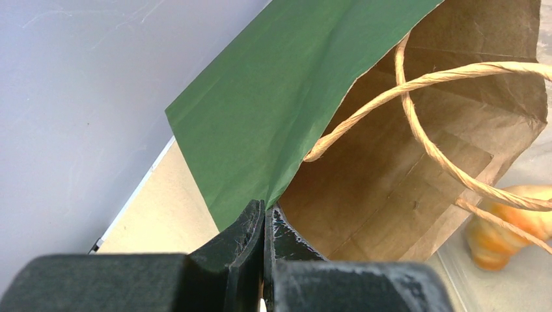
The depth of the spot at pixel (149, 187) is 411 mm.
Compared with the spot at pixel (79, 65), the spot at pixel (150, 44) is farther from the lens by 67 mm.
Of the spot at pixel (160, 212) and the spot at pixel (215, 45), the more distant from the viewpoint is the spot at pixel (215, 45).
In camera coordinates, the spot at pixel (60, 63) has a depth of 291 mm.
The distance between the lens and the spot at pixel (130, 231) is 392 mm.
